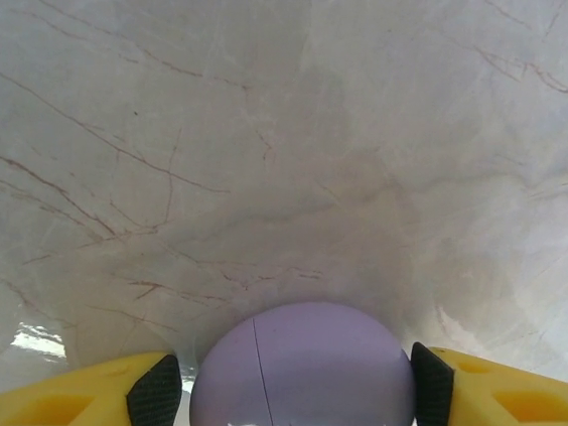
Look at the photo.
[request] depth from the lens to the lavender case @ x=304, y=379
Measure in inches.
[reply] Around 2.9 inches
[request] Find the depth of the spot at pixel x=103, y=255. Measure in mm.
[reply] Around 75 millimetres
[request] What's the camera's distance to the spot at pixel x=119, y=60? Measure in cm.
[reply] Around 6.2 centimetres
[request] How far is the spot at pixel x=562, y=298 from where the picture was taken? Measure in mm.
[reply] Around 101 millimetres
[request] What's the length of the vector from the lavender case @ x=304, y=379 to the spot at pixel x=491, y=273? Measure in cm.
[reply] Around 5.3 centimetres
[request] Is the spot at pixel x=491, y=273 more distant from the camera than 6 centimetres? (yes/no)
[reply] Yes
